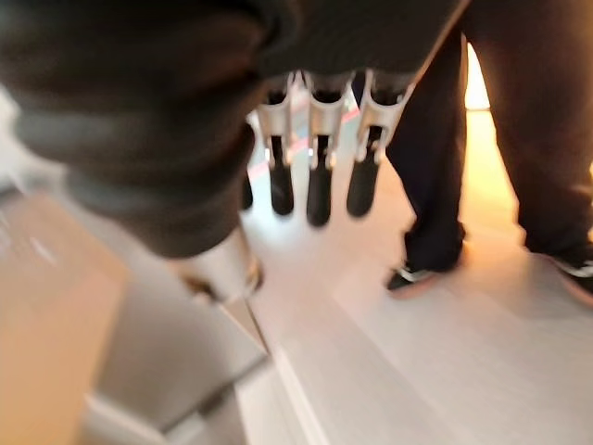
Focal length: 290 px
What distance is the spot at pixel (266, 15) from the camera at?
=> 6.1 centimeters
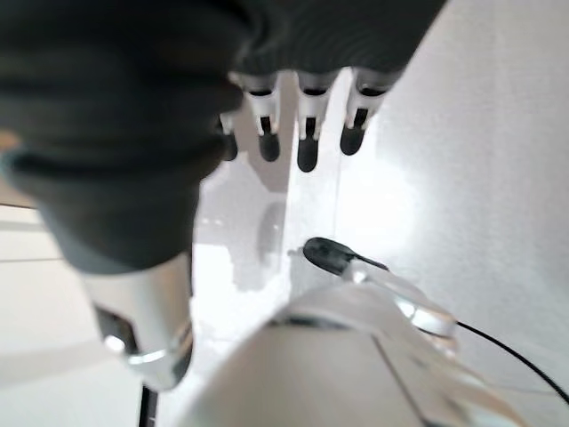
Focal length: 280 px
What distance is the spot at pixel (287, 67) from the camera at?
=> 7.8 centimeters
